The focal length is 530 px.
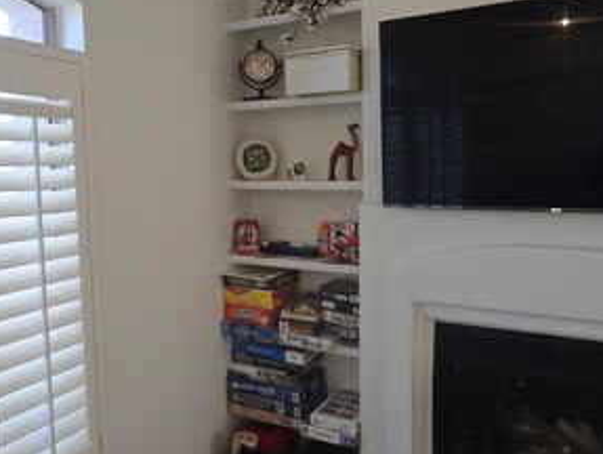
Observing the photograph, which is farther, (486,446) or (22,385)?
(486,446)

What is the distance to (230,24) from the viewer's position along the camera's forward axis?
2.30 meters

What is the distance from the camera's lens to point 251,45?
95.1 inches

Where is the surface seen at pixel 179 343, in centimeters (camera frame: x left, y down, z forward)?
(49, 47, 213)

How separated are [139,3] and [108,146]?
1.78 feet

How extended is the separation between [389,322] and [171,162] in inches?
40.5

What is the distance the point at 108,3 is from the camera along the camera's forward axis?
176 centimetres

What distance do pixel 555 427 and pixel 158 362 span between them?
4.76 feet

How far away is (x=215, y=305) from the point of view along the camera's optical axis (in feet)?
7.65

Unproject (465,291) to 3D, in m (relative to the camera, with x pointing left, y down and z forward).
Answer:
(-0.56, 0.22, 1.82)

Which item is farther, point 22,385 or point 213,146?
point 213,146

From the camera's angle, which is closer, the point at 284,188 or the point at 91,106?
the point at 91,106

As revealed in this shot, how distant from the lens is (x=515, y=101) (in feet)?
5.48

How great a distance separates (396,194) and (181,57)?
995mm

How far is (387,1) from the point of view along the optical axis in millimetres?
1916

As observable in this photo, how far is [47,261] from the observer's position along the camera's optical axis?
154 cm

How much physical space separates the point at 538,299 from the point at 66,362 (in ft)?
4.91

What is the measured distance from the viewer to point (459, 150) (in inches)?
69.3

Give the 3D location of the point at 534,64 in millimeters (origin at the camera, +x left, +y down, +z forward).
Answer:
(-713, -501, 1629)

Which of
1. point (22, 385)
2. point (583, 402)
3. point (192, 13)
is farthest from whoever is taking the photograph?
point (192, 13)

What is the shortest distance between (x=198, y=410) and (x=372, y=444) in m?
0.74

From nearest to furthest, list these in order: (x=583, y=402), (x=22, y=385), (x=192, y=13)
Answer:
(x=22, y=385) → (x=583, y=402) → (x=192, y=13)

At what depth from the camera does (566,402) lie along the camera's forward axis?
1.82 metres
